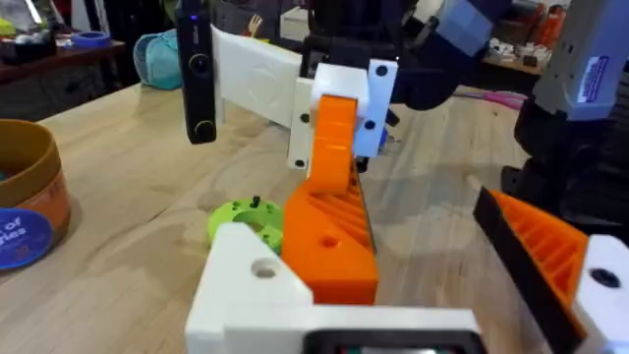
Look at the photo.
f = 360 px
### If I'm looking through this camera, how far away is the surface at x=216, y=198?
Seen from the camera, the surface at x=216, y=198 lies at a depth of 0.441 m.

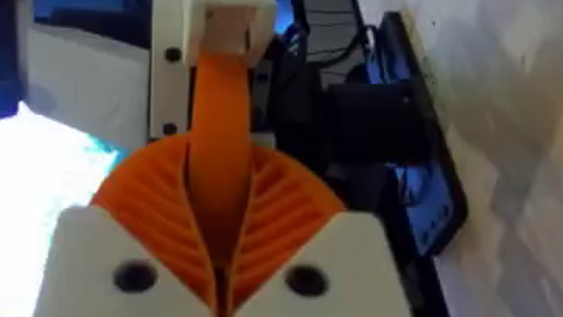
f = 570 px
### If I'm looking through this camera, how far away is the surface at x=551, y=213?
Seen from the camera, the surface at x=551, y=213 lies at a depth of 0.310 m.

